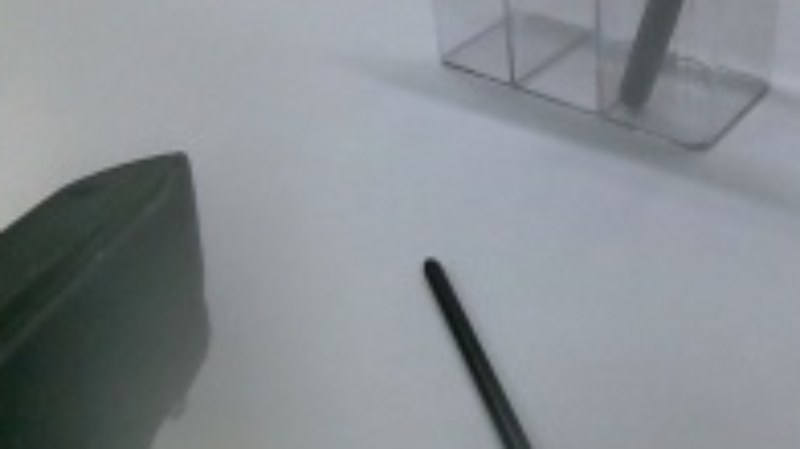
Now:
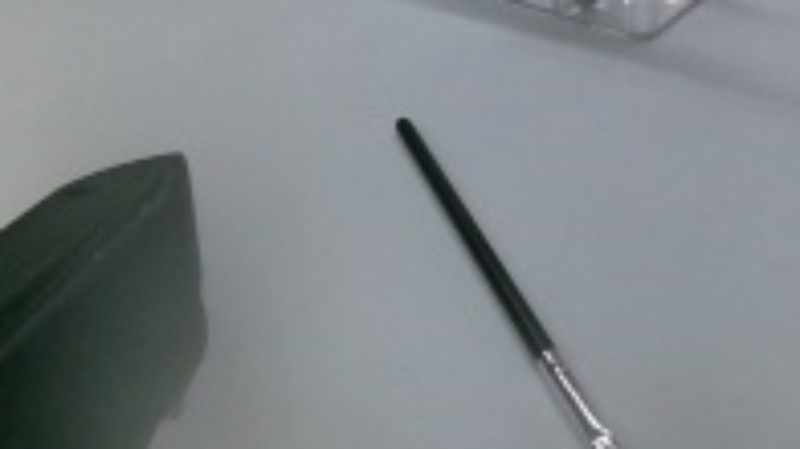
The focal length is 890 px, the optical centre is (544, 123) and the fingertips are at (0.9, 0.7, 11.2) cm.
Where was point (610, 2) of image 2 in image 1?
[660, 103]
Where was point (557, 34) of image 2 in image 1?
[601, 142]
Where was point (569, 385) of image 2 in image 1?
out of view
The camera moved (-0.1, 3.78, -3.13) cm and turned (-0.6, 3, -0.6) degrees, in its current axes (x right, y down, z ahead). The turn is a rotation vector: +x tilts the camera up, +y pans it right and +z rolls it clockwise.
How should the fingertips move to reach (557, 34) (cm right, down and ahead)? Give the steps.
Match in image 1: (601, 142)
Lens distortion: small
Without the rotation = (601, 142) rotated by (0.6, -3, 0.6) degrees = (554, 133)
Parallax in y = 133 - 34 = 99 px
Pixels from centre = 133 - 123 = 10 px
Depth = (focal length × move down - pixels from centre × move ahead) / parallax = (890 × 3.78 - 10 × (-3.13)) / 99 = (3364.2 - (-31.3)) / 99 = 3395.5 / 99 = 34.3 cm
Right of the camera = (x - centre x) × depth / focal length = (557 - 544) × 34.3 / 890 = 0.5 cm
Down from the camera = (y - centre y) × depth / focal length = (34 - 123) × 34.3 / 890 = -3.4 cm
From the fingertips = (right, down, depth) - fingertips = (0.5, -3.4, 34.3) - (0.9, 0.7, 11.2) = (-0.4, -4.1, 23.1) cm
Would closing now pinch that exact spot? no
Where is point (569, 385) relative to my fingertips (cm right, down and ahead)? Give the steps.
Match in image 1: out of view, so can't triangulate
Depth by eye ≈ 20.1 cm
Right of the camera = (x - centre x) × depth / focal length = (569 - 544) × 20.1 / 890 = 0.6 cm
Down from the camera = (y - centre y) × depth / focal length = (385 - 123) × 20.1 / 890 = 5.9 cm
From the fingertips = (right, down, depth) - fingertips = (0.6, 5.9, 20.1) - (0.9, 0.7, 11.2) = (-0.3, 5.2, 8.9) cm
Would closing now pinch that exact spot? no
